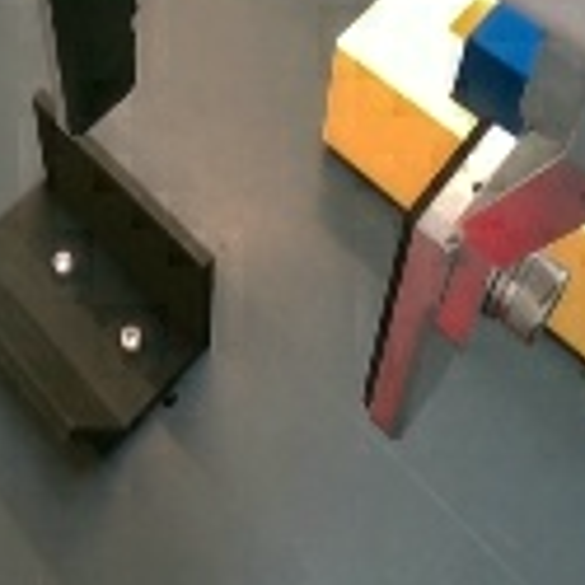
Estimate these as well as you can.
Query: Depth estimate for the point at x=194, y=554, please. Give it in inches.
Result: 12.0 inches.
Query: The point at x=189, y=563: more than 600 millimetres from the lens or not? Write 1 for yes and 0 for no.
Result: 0
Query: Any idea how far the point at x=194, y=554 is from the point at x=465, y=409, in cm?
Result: 13.9 centimetres.
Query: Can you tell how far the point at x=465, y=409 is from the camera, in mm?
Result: 356 millimetres.
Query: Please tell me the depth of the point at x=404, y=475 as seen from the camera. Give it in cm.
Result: 33.6 centimetres.
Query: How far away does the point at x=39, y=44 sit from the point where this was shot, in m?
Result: 0.454 metres.
